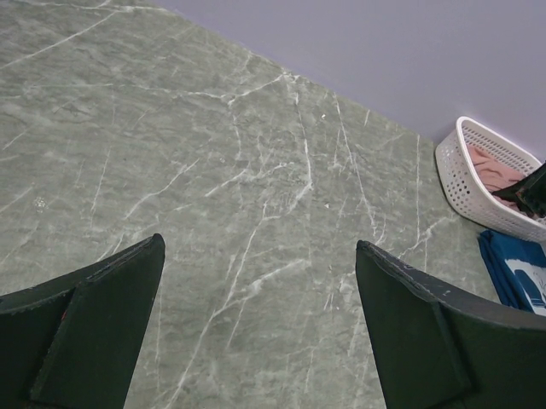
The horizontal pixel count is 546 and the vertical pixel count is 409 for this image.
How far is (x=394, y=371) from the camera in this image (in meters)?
0.102

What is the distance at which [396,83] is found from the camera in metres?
0.672

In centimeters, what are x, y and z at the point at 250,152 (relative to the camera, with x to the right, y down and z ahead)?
(-3.2, -8.2, 50.2)

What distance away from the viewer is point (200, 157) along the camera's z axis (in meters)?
0.455

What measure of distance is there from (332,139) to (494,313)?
0.561 metres

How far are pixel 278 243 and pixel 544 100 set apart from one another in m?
0.666

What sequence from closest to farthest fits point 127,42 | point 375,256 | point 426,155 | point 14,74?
point 375,256, point 14,74, point 127,42, point 426,155

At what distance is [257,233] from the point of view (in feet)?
1.447

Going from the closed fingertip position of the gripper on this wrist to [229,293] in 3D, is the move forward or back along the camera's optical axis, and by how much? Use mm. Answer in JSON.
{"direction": "forward", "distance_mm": 236}

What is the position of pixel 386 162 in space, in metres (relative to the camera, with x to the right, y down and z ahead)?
(0.228, -0.088, 0.661)

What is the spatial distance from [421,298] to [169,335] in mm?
307

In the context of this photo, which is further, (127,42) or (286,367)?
(127,42)

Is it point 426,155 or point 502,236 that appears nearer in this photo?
point 502,236

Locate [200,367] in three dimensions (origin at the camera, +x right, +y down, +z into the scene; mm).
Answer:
(-72, 163, 336)

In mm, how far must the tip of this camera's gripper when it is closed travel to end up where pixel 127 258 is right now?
56

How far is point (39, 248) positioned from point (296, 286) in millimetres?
286

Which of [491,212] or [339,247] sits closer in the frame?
[339,247]

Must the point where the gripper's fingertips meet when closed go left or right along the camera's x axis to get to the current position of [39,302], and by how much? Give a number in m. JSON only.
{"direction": "left", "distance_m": 0.047}

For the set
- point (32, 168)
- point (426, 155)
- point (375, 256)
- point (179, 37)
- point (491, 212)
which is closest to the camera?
point (375, 256)

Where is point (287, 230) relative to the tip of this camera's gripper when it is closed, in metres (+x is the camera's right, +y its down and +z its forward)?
(0.027, 0.015, 0.317)

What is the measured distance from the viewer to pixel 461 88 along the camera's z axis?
674 mm

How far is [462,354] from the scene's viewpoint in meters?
0.066

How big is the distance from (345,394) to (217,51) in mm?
555

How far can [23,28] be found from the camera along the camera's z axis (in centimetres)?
41.8

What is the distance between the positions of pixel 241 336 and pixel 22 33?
45.7 cm

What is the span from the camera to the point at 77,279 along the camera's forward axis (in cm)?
9.5

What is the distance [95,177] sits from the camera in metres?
0.374
